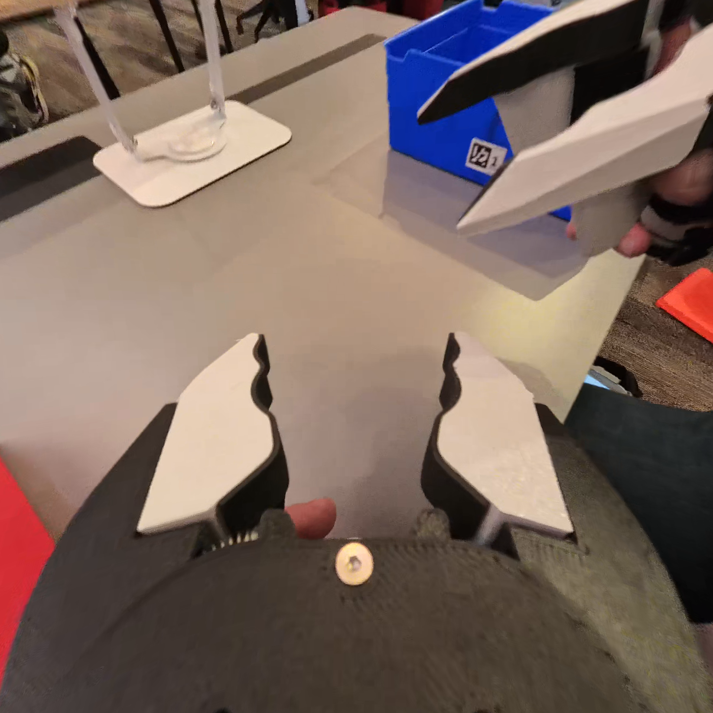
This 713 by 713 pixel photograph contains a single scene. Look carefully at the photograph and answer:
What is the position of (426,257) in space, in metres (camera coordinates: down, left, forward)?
(-0.101, -0.072, 0.306)

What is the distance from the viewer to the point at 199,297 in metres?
0.282

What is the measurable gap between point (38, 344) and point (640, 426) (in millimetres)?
535

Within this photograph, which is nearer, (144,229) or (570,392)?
(570,392)

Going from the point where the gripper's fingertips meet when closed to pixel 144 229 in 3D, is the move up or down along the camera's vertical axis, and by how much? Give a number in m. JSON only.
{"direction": "up", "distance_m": 0.129}

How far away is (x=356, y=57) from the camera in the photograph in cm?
55.3

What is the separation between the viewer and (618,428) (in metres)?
0.271

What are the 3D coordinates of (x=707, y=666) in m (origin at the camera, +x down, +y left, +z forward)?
(0.168, -0.190, 0.162)

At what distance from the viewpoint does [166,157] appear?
389 mm

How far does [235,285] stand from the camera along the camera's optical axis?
289 millimetres

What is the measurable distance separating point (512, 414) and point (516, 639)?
0.052 m

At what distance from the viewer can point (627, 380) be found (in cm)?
63.3

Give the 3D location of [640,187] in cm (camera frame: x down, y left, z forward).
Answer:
(-6.1, -10.3, 10.8)

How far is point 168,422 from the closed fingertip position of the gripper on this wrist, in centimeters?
8.5

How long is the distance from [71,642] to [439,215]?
379 millimetres

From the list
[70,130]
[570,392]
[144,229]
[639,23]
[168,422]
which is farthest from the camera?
[70,130]

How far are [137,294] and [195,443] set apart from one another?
281mm

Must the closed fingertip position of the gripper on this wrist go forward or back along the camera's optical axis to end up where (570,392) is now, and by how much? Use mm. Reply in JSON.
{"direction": "forward", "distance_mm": 90}

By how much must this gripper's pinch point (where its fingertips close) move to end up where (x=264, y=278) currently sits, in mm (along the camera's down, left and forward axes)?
(-66, 90, 151)

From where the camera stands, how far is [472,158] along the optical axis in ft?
1.123

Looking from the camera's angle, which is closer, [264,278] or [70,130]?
[264,278]

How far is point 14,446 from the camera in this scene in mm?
216

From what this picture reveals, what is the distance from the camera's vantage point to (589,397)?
0.300m

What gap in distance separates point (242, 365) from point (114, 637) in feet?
0.232

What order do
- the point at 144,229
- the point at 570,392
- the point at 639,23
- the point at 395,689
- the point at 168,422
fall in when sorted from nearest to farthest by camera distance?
1. the point at 395,689
2. the point at 168,422
3. the point at 639,23
4. the point at 570,392
5. the point at 144,229

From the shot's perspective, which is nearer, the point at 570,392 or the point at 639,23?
the point at 639,23
